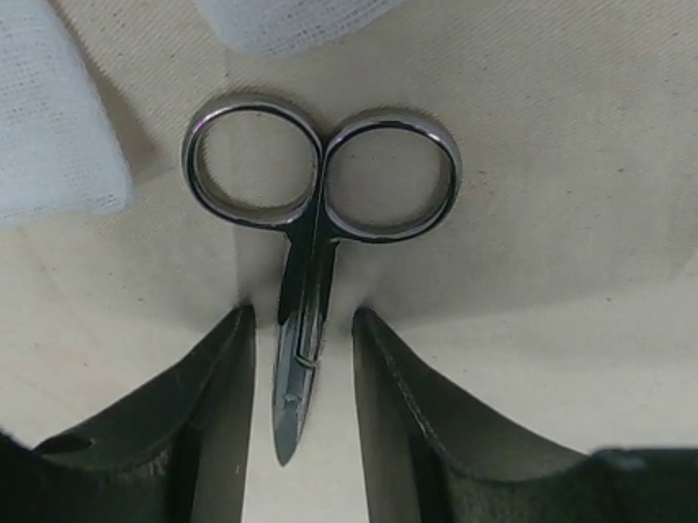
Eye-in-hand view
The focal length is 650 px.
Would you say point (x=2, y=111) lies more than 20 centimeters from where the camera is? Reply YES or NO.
NO
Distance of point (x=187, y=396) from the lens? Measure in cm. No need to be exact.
It's roughly 9 centimeters from the lens.
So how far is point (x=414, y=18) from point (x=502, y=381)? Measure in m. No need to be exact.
Straight line: 0.10 meters.
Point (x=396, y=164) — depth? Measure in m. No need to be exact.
Maybe 0.11 meters.
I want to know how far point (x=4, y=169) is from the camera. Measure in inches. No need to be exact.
That's 4 inches.
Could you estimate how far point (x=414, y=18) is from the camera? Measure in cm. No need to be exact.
About 9 centimeters.
